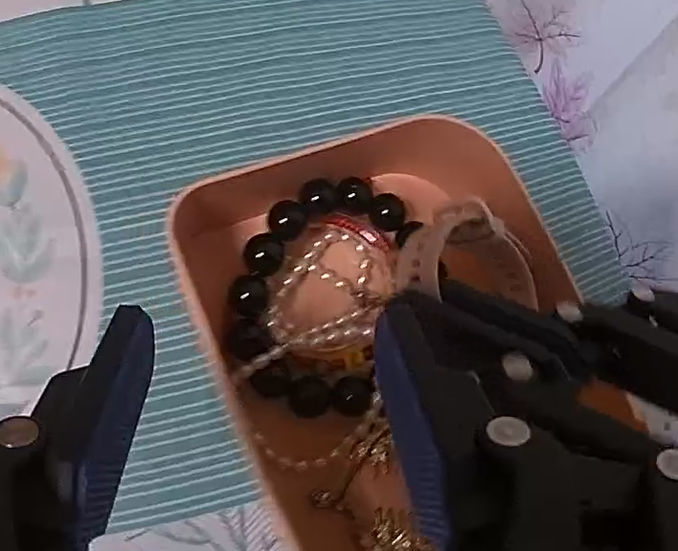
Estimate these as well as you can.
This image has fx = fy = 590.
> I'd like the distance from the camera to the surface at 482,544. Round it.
I'd estimate 0.08 m.
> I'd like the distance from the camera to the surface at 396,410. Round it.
I'd estimate 0.11 m.
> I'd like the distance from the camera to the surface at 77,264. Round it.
I'd estimate 0.21 m.
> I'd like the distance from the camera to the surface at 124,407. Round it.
I'd estimate 0.10 m.
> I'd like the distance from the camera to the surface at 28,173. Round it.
I'd estimate 0.21 m.
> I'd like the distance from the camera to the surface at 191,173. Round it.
I'd estimate 0.23 m.
